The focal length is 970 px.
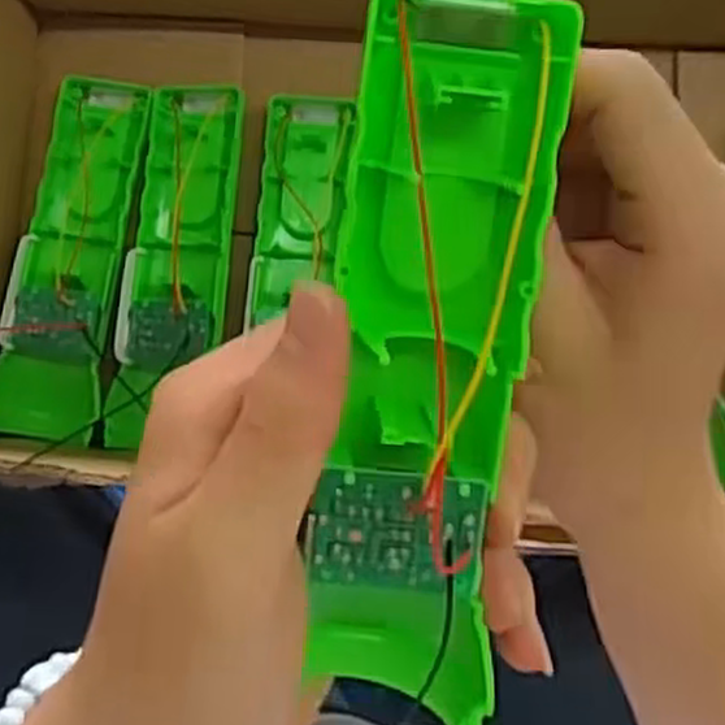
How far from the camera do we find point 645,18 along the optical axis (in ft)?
1.284

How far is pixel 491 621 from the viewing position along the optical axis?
224 mm

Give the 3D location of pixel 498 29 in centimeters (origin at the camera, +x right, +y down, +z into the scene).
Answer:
(2.8, -7.0, 19.7)

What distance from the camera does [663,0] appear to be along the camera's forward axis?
38.5cm

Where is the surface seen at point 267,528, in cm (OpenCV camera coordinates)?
(-1.9, 3.1, 19.5)

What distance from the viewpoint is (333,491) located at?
20.9 centimetres

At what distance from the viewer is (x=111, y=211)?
421 millimetres

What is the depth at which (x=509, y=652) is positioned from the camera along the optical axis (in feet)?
0.750

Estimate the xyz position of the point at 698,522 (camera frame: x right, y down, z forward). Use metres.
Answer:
(0.087, 0.040, 0.278)

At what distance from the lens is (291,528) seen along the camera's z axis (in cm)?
19.7

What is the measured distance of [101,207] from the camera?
42.1 cm

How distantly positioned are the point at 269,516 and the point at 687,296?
9.7 centimetres

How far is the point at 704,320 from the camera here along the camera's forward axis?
0.695ft
